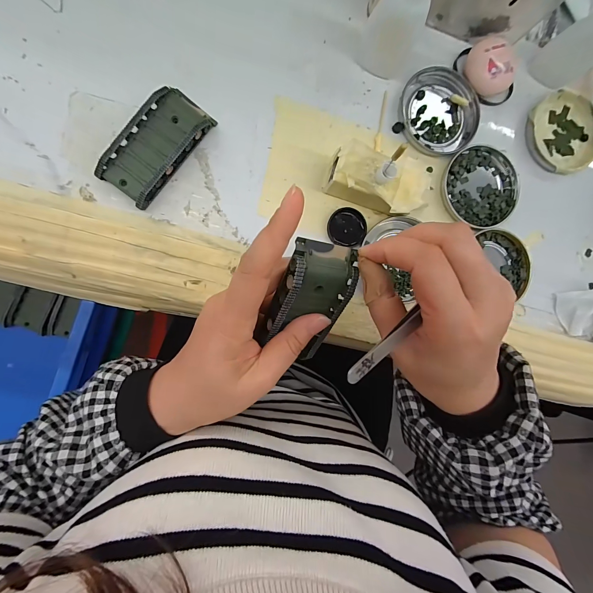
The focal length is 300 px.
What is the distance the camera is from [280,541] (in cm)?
15.9

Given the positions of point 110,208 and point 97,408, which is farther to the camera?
point 110,208

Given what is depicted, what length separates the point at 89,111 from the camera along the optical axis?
0.243 m

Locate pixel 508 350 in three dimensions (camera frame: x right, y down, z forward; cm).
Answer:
(15.4, 3.9, 21.7)

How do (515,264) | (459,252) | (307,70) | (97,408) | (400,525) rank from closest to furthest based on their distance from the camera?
(459,252)
(400,525)
(97,408)
(307,70)
(515,264)

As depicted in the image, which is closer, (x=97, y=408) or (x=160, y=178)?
(x=97, y=408)

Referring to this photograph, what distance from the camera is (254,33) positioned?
266 mm

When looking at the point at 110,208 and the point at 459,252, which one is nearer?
the point at 459,252

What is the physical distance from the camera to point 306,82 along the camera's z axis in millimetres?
271

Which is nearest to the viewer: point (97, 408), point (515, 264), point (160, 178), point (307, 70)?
point (97, 408)

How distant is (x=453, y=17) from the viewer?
0.933ft

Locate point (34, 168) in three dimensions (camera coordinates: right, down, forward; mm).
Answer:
(-208, -102, 237)

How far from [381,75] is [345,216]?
5.37 inches

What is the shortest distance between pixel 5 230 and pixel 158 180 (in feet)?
0.399

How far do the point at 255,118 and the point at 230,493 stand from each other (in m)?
0.286

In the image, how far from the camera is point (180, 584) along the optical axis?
131 mm

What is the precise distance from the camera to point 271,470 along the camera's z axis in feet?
0.605

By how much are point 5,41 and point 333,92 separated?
265 millimetres

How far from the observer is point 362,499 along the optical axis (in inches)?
7.29

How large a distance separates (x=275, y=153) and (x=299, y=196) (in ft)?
0.482

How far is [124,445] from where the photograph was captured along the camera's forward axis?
0.633 ft

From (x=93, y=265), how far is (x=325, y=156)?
0.218 metres

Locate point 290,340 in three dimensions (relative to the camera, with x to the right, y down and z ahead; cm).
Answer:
(-0.4, 2.8, 18.8)
